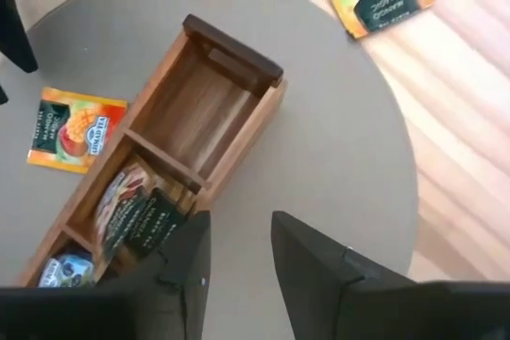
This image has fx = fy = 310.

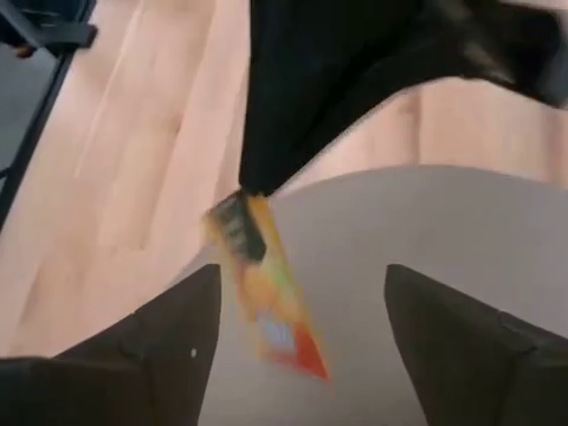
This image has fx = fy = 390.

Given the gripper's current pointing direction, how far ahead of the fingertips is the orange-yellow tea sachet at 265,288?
2.5 centimeters
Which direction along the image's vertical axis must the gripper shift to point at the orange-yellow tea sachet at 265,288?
down
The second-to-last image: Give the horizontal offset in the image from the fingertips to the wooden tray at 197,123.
2.4 centimeters to the left
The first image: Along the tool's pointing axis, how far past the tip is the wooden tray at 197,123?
14.2 centimeters
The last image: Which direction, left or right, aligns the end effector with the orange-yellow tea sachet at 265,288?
left
